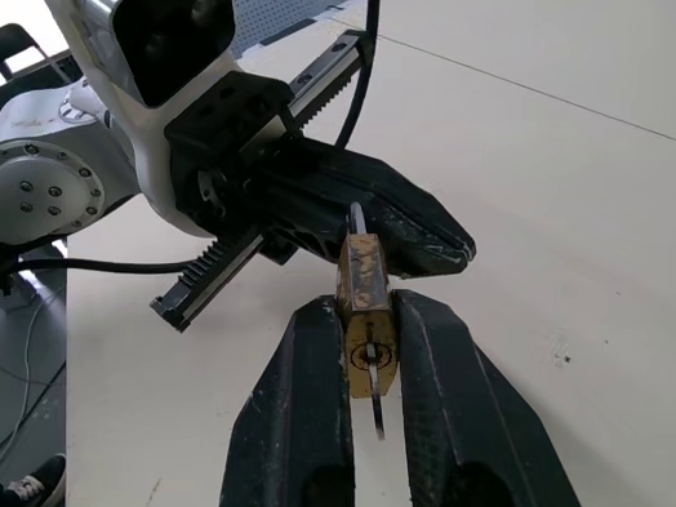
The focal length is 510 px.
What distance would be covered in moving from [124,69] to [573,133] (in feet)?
0.966

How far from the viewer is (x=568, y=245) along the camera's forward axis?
0.867ft

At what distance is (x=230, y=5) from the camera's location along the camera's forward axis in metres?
0.151

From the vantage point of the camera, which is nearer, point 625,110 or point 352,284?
point 352,284

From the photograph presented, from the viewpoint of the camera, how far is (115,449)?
0.805 feet

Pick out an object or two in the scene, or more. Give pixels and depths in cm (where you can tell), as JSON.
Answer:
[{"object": "small brass-yellow padlock", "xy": [367, 323], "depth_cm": 9.2}, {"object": "thin silvery key", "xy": [377, 413]}]

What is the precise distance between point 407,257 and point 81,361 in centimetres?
24.1

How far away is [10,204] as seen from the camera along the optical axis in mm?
222

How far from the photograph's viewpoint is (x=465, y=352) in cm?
7.4

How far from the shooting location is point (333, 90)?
0.613ft

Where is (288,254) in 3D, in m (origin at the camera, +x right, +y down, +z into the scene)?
(-0.019, 0.001, 0.191)

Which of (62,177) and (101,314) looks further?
(101,314)

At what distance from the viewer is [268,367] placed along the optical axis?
0.250ft

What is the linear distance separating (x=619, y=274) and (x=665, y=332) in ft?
0.119

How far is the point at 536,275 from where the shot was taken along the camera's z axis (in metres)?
0.255

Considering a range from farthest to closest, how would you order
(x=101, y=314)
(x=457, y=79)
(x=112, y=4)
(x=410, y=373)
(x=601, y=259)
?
(x=457, y=79)
(x=101, y=314)
(x=601, y=259)
(x=112, y=4)
(x=410, y=373)

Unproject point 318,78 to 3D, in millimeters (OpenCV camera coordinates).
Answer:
(-7, -62, 180)

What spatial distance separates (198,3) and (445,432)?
5.20 inches
